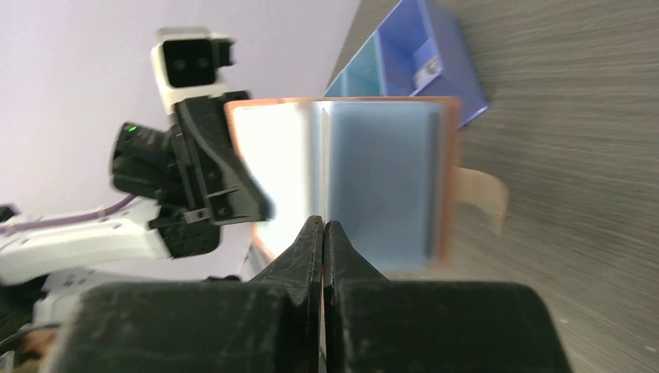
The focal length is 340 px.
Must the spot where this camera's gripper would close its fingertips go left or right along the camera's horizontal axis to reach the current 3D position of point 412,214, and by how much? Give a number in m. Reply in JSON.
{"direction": "right", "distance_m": 0.045}

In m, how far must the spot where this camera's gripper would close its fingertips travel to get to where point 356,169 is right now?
0.04

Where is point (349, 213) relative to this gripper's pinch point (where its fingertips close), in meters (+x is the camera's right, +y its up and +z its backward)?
(0.012, 0.004, -0.022)

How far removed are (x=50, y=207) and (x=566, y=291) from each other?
84.1 centimetres

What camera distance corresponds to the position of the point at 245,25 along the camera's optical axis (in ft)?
2.32

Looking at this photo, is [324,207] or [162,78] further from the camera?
[162,78]

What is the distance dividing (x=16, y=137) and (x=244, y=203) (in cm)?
66.1

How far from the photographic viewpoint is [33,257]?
35.3cm

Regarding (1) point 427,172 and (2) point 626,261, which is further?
(2) point 626,261

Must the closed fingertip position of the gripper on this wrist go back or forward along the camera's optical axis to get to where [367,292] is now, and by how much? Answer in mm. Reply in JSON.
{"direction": "back", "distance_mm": 116}

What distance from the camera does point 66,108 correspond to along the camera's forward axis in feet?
2.07

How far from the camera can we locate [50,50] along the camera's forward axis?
1.962 ft

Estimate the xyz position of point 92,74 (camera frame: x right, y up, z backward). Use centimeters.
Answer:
(-45.4, 21.4, -63.1)

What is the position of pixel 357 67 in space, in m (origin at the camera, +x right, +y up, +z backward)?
(0.039, 0.174, -0.489)

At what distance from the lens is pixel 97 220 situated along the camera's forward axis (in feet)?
1.20

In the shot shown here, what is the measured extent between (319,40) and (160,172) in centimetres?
57.6

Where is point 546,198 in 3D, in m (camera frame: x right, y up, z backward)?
(0.171, -0.009, -0.264)

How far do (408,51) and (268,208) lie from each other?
35.7 cm

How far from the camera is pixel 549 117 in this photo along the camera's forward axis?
0.923 ft

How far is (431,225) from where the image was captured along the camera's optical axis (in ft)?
0.58

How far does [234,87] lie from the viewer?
733mm

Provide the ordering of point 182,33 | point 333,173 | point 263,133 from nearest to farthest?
point 333,173
point 263,133
point 182,33

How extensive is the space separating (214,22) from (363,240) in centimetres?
67.8

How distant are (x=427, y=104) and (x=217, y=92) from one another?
0.19 metres

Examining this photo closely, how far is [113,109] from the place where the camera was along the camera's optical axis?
65.8cm

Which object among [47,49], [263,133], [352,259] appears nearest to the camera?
[352,259]

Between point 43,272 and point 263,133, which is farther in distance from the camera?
point 43,272
